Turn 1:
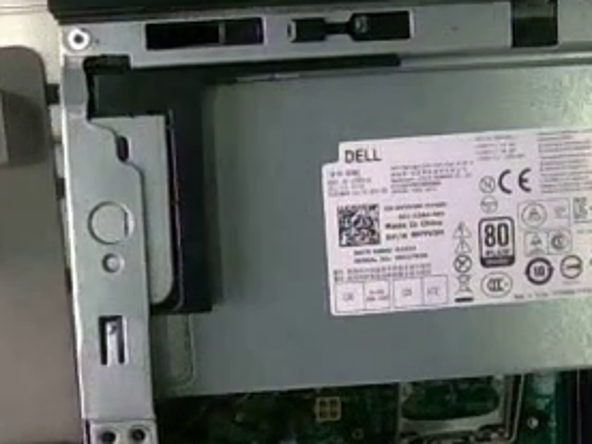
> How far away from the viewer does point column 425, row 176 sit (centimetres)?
21.1 centimeters
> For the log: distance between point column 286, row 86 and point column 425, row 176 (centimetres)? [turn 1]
4.0 centimeters
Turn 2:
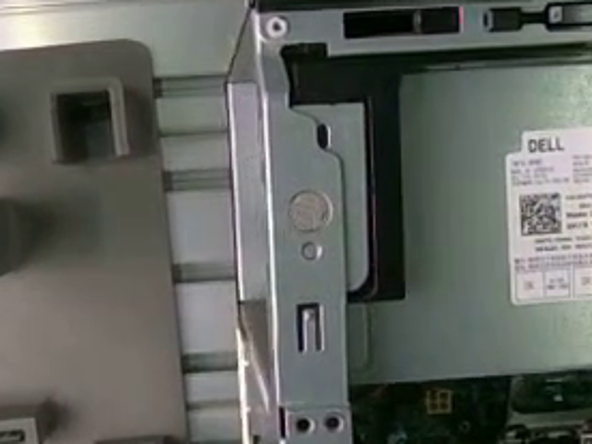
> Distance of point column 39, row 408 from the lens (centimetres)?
34.3 centimeters
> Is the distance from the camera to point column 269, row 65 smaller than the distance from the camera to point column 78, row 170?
Yes
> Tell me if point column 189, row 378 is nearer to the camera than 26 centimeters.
No
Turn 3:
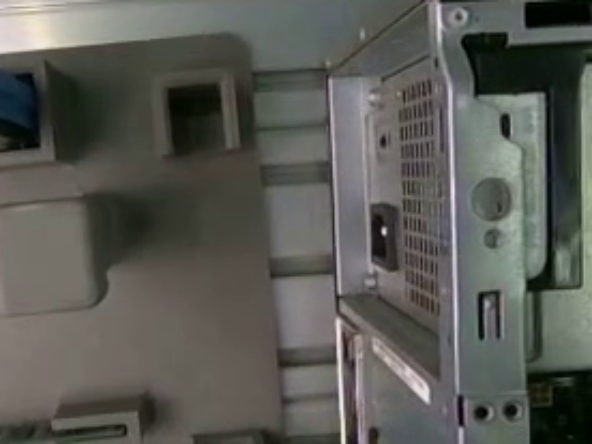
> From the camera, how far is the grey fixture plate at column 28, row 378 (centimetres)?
35.0 centimeters
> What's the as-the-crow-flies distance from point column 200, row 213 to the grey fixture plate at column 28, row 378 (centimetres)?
10.2 centimeters
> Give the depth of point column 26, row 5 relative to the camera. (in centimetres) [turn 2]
35.0 centimeters
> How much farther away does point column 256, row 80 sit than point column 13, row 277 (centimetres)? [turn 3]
14.9 centimeters
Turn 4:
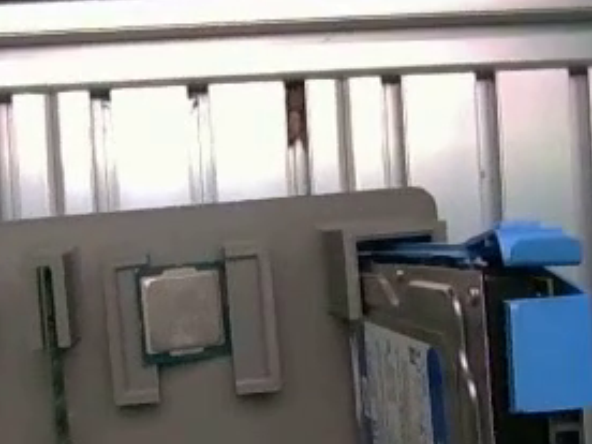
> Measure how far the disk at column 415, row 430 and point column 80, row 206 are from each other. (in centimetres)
16.3 centimeters
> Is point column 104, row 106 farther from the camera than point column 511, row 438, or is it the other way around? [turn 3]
Point column 104, row 106
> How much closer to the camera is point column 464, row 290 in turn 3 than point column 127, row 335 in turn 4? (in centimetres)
12.7 centimeters
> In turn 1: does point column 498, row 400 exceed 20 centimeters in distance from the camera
Yes
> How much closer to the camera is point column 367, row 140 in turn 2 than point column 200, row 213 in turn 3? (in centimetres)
16.0 centimeters
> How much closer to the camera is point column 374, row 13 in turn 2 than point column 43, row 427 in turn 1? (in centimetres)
15.7 centimeters
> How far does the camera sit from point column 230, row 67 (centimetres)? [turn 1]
19.8 centimeters
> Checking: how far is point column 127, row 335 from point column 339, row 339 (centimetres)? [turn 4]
8.5 centimeters
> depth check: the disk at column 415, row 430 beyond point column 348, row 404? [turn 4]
No
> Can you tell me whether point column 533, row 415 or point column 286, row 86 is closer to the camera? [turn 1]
Point column 286, row 86
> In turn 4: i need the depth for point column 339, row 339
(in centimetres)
34.4 centimeters
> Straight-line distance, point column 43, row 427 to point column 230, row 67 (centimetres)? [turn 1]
22.1 centimeters
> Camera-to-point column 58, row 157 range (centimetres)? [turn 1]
35.7 centimeters
